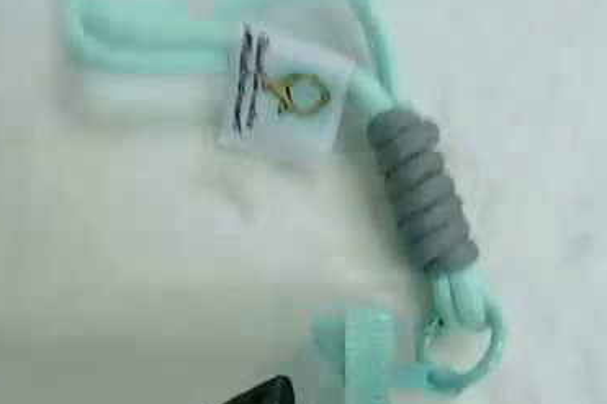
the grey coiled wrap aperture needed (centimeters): 1.7
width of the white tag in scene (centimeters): 3.2
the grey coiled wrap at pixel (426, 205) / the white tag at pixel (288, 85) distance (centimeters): 5.0
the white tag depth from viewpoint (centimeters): 20.0
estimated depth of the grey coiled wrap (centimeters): 19.0
